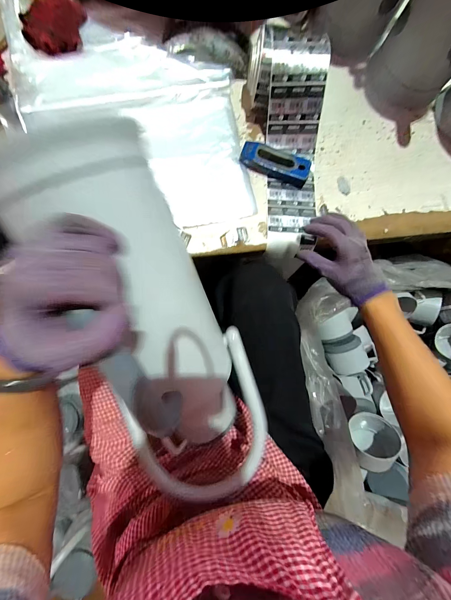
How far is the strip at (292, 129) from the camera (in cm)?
46.9
